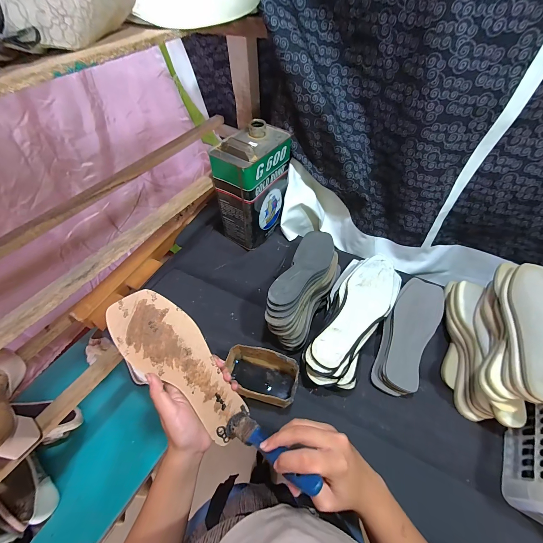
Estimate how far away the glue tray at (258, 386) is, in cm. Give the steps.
Edges: (224, 363), (298, 384)
Physical size across the line of sight ≈ 13.5 cm
Size in pixels = √((298 - 224)² + (384 - 363)²) = 77 px
Focal length ≈ 250 px
Distance from the camera = focal length · physical size / size in pixels = 250 · 13.5 / 77 = 43.8 cm
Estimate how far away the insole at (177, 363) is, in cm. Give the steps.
Edges: (117, 300), (247, 413)
Physical size across the line of sight ≈ 23.0 cm
Size in pixels = √((247 - 117)² + (413 - 300)²) = 172 px
Distance from the camera = focal length · physical size / size in pixels = 250 · 23.0 / 172 = 33.4 cm
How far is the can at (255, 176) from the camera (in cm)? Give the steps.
Edges: (258, 118), (245, 248)
Physical size across the line of sight ≈ 31.7 cm
Size in pixels = √((258 - 245)² + (248 - 118)²) = 131 px
Distance from the camera = focal length · physical size / size in pixels = 250 · 31.7 / 131 = 60.5 cm
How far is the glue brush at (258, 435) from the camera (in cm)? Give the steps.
Edges: (230, 418), (318, 493)
Physical size across the line of sight ≈ 13.1 cm
Size in pixels = √((318 - 230)² + (493 - 418)²) = 116 px
Distance from the camera = focal length · physical size / size in pixels = 250 · 13.1 / 116 = 28.2 cm
